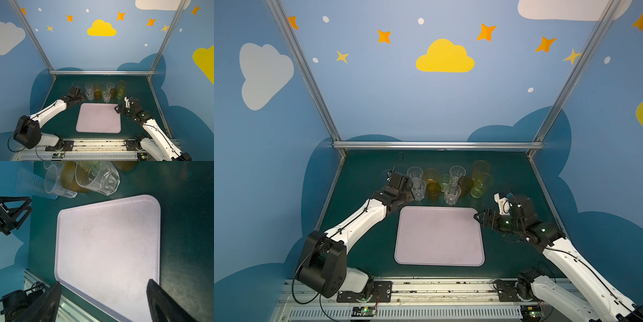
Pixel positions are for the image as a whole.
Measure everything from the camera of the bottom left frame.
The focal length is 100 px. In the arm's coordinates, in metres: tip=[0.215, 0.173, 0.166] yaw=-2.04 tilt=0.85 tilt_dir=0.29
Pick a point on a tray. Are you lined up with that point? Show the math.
Tray: pixel (107, 239)
Going straight down, the gripper lands at: (144, 260)
Error right in the picture ≈ -0.093 m
Error up in the picture ≈ 0.042 m
Picture right, in the arm's axes = (cos(yaw), sin(yaw)) = (cos(-2.04), sin(-2.04)) = (-0.452, -0.892)
Picture up, in the arm's axes = (-sin(yaw), cos(yaw)) = (0.892, -0.452)
Move = error right × picture right + error up × picture up = -0.093 × (-0.452, -0.892) + 0.042 × (0.892, -0.452) = (0.080, 0.064) m
Target = tip + move = (0.215, 0.173) + (0.080, 0.064) = (0.295, 0.237) m
Distance to move = √(0.080² + 0.064²) = 0.102 m
Lined up (within 0.02 m)? 0.102 ≥ 0.02, so no
